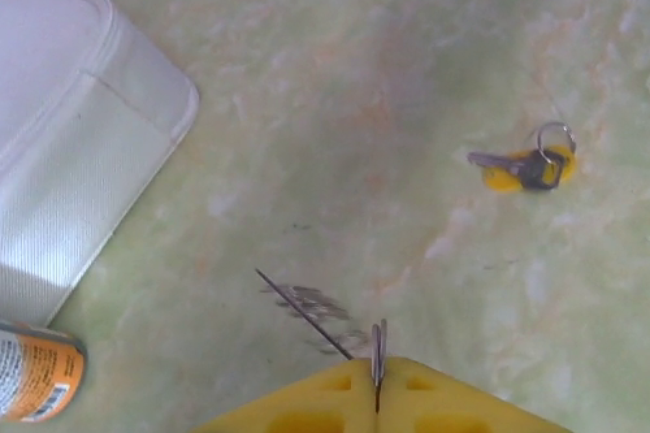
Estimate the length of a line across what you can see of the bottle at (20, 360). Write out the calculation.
Actual span ≈ 5.3 cm
Edges: (19, 420), (21, 324)
Span in the image = √((21 - 19)² + (420 - 324)²) = 96 px
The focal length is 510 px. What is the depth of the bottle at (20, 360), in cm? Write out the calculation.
Depth = focal length × actual span / span in the image = 510 × 5.3 / 96 = 28.2 cm
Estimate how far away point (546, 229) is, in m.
0.263
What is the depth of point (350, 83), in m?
0.347
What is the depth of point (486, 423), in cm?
6.9
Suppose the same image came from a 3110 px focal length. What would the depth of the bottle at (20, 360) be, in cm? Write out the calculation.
Depth = focal length × actual span / span in the image = 3110 × 5.3 / 96 = 171.7 cm
